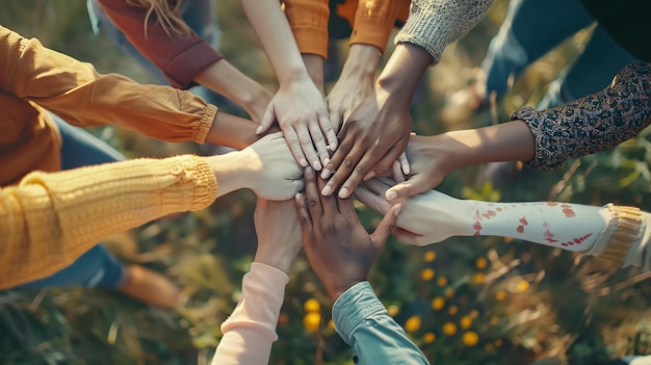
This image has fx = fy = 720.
1. Where along the depth axis is the knitted cuff at column 619, row 235, counting from the camera?
1.058 meters
2. Compute the depth of the point at column 167, row 304 in camera coordinates.
1.495 meters
3. Estimate the camera's range to the point at column 628, row 90.
1.067 meters
4. the point at column 309, row 290 further than 3 meters from cam
no
5. distance camera the point at column 165, row 98
1.091 meters
